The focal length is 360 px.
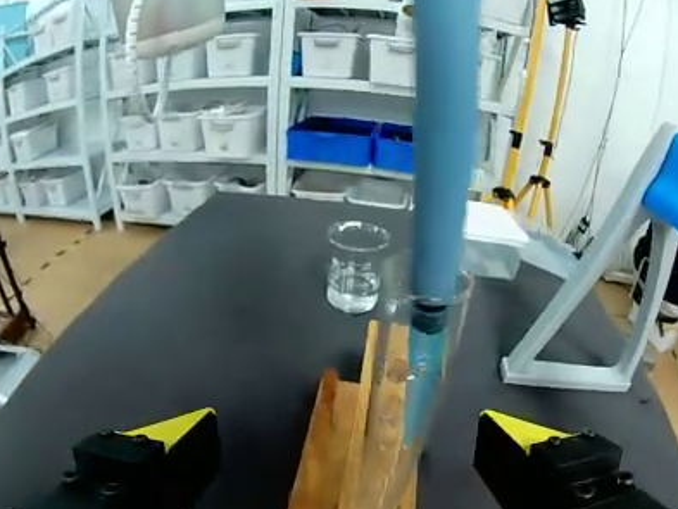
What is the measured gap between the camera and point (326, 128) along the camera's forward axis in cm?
212.4

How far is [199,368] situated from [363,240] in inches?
8.49

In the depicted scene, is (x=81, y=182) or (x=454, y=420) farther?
(x=81, y=182)

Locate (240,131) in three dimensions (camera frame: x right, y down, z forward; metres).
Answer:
(-0.487, -0.613, 1.695)

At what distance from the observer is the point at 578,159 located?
198.8 centimetres

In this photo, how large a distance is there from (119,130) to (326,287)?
2599mm

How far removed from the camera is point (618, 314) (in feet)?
5.651

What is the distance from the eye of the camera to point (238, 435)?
24.9 centimetres

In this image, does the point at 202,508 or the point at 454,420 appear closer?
the point at 202,508

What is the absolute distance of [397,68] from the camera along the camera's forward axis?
1.471m

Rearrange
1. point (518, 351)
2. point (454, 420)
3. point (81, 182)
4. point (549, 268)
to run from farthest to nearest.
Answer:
1. point (81, 182)
2. point (549, 268)
3. point (518, 351)
4. point (454, 420)

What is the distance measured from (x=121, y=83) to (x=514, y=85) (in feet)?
7.568

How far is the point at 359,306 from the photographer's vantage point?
0.391 m

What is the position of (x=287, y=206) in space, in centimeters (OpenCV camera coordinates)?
(-9.4, -8.8, 65.4)

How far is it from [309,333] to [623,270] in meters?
2.835

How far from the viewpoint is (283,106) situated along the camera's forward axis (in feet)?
5.596

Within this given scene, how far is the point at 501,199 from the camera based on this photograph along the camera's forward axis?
1.604 meters

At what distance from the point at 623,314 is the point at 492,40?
1.753 metres

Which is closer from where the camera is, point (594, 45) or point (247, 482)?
point (247, 482)

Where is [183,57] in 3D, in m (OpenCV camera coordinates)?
(-0.853, -1.099, 1.667)

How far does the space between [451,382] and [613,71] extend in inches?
100.17

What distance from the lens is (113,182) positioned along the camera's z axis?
205.8 centimetres

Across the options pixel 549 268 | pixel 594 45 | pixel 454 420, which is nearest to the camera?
pixel 454 420
